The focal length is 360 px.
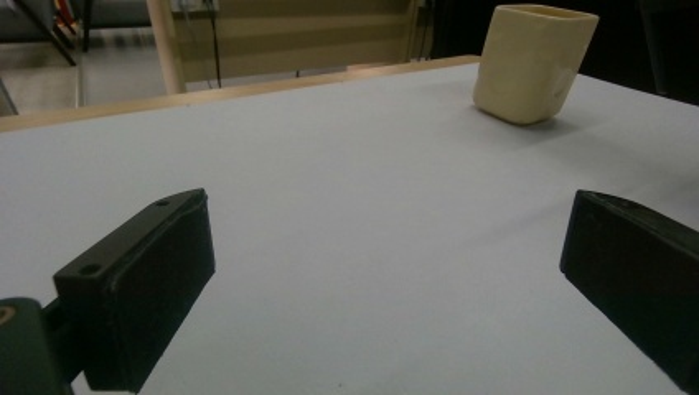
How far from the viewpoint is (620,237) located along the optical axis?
7.8 cm

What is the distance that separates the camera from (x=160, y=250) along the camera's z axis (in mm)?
69

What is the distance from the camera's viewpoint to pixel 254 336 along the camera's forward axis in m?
0.176

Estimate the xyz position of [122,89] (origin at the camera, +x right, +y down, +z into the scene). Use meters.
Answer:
(-1.447, -0.691, 2.266)

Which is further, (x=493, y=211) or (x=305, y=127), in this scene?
(x=305, y=127)

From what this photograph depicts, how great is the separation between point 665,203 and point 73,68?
331.4 cm

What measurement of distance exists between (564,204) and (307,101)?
0.292 metres

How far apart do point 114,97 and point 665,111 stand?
2538mm

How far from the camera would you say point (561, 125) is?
16.08 inches

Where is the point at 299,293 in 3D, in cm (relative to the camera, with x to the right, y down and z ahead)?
(-2.8, 5.3, 19.9)

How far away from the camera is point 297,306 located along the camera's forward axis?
19.2 cm

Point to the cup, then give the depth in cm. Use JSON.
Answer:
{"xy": [533, 63], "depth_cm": 36.0}

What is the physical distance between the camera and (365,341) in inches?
7.00

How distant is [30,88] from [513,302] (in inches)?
117.08

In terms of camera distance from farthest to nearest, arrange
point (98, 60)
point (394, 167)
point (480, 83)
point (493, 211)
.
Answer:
point (98, 60), point (480, 83), point (394, 167), point (493, 211)

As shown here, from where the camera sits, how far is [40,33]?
99.18 inches

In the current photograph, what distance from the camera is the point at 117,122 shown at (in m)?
0.349

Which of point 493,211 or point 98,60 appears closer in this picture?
point 493,211
